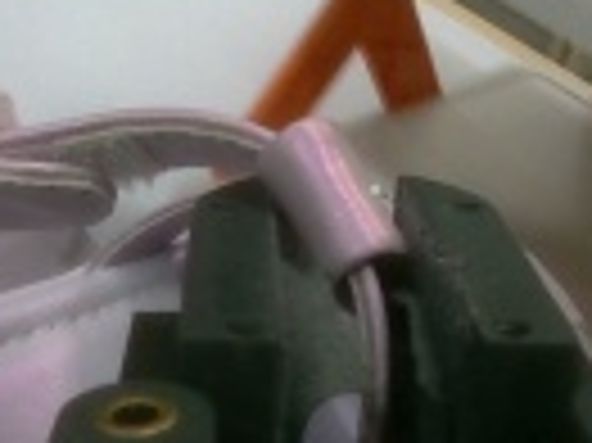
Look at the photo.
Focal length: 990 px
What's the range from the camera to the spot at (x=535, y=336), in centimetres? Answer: 7.6 cm
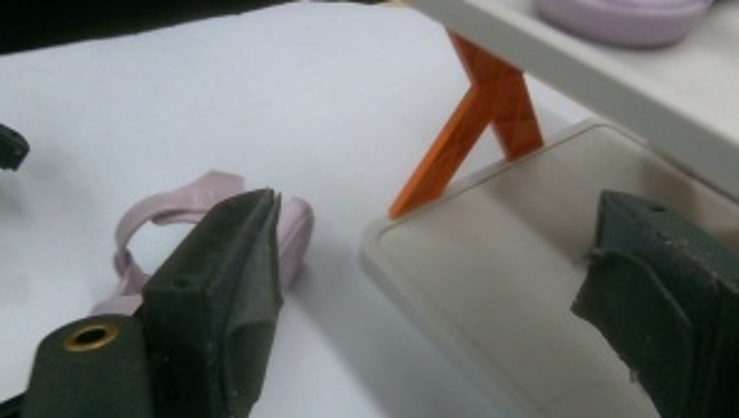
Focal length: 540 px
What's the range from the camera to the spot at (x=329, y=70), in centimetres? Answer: 48.0 cm
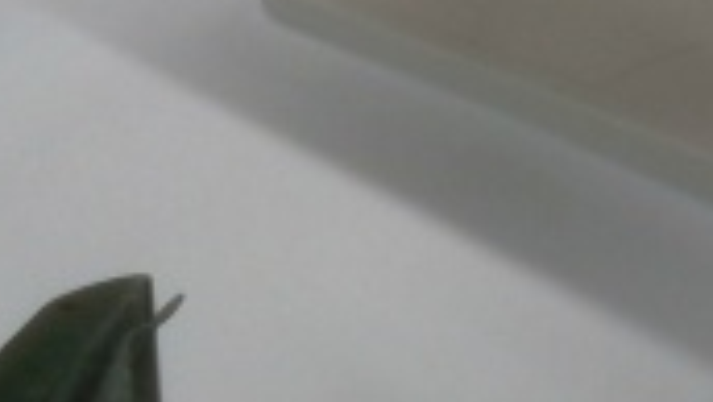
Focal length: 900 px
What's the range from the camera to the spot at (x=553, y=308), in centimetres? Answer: 20.4 cm
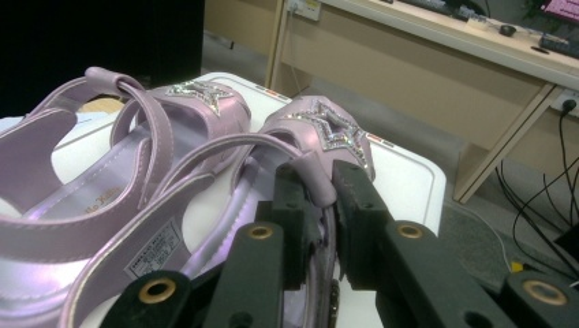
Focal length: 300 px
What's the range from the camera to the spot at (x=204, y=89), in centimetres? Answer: 18.6 cm
